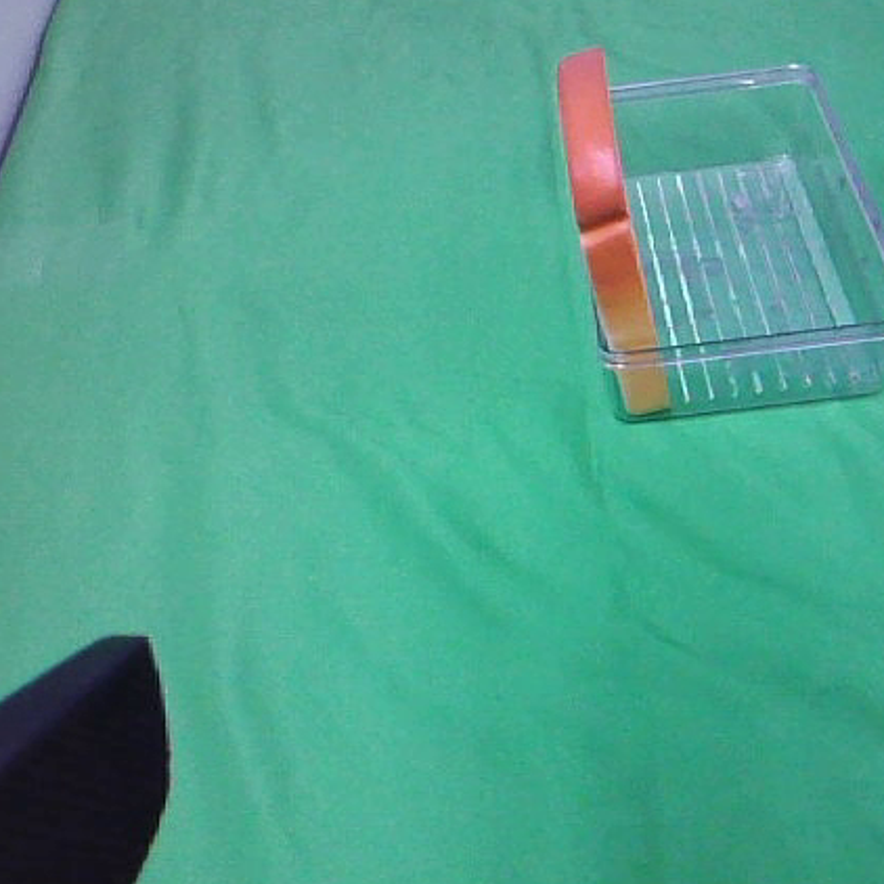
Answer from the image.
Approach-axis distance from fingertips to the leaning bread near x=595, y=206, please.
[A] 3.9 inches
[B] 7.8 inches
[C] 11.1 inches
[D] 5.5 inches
[C] 11.1 inches
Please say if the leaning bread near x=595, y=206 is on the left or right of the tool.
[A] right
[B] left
[A] right
